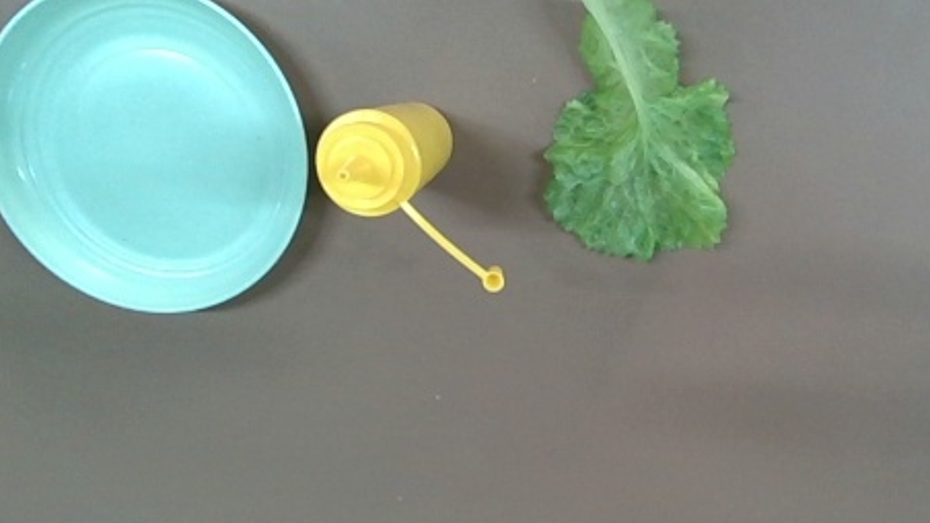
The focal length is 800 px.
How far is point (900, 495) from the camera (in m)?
0.56
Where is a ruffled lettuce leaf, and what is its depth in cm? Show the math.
Location: (638, 145)
Endpoints: (623, 255), (666, 20)
Apparent size = sqrt((666 - 623)^2 + (255 - 20)^2) = 239 px
Physical size ≈ 14.2 cm
Distance = focal length * physical size / apparent size = 800 * 14.2 / 239 = 47.5 cm
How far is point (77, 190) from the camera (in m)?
0.49
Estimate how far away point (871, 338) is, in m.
0.53
